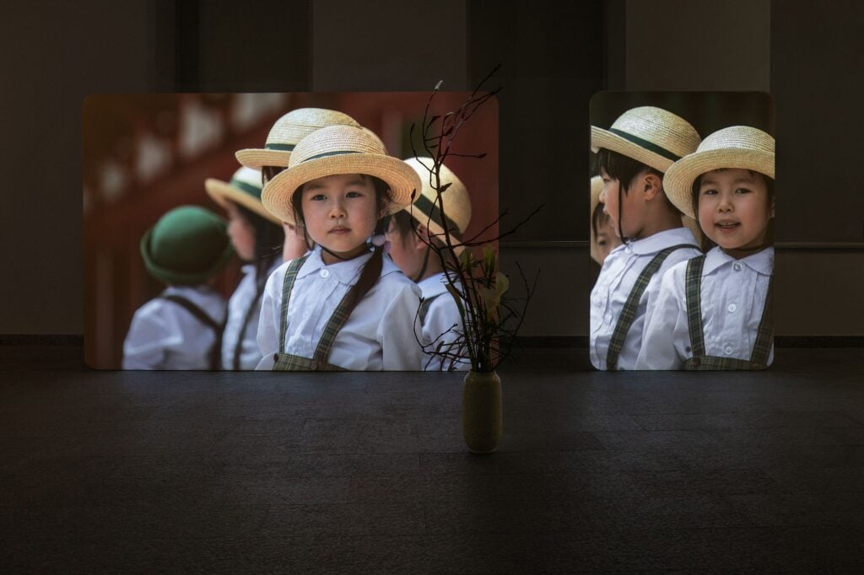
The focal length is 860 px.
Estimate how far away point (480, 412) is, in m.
3.408
